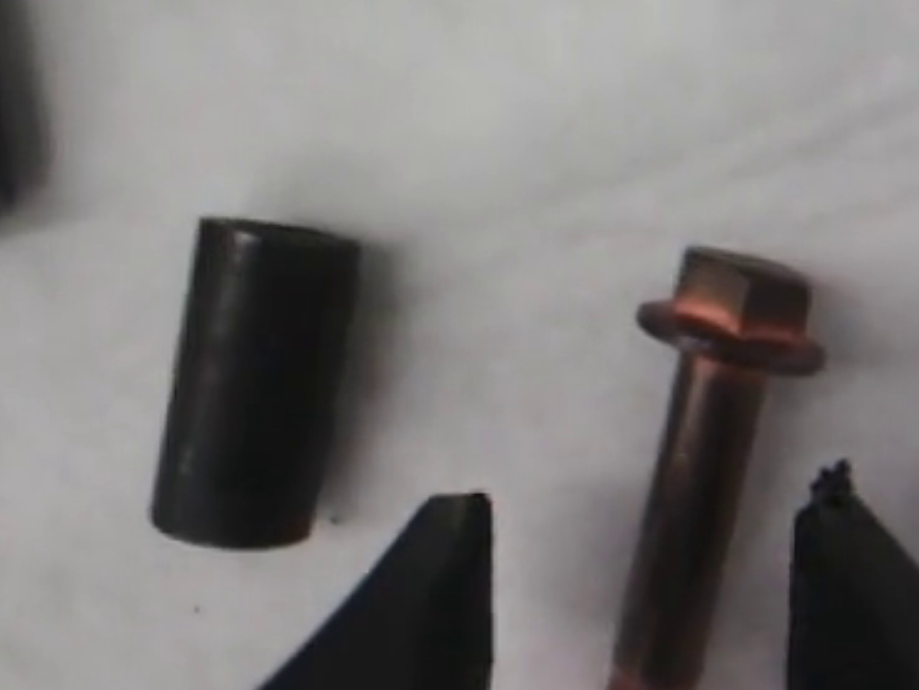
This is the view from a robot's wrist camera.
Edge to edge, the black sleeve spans 1.8 cm.
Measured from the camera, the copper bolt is 12.9 cm away.
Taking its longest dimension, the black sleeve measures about 3.5 cm.
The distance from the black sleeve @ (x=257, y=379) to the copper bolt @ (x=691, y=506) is 4.8 cm.
